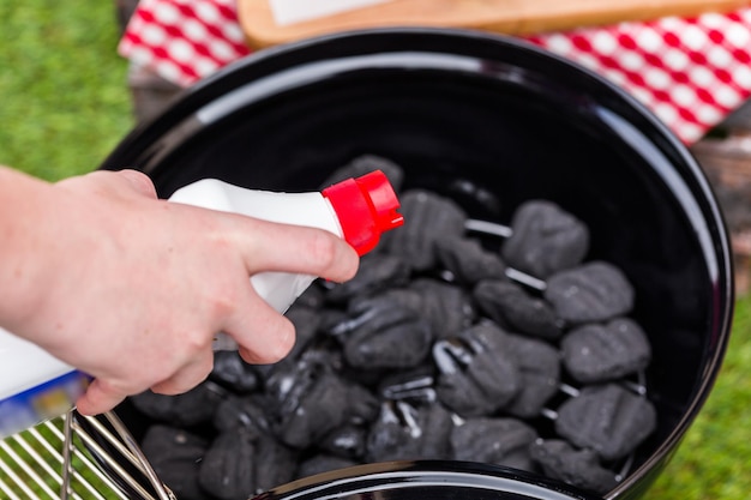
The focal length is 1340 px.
1. How much distance separates the camera from the charcoal briquette at [314, 403] (millimetres)? Tell me briefly.
In this image, the depth of the charcoal briquette at [314, 403] is roughly 792 mm.
2. Please verify whether the lens is less than 400 mm from the bottle cap. Write 1 for yes and 0 for no.
0
3. please estimate depth for the point at [710, 229]
Report lengths in millimetres. Tell me briefly.
The range from the camera to the point at [710, 229] is 758 mm.
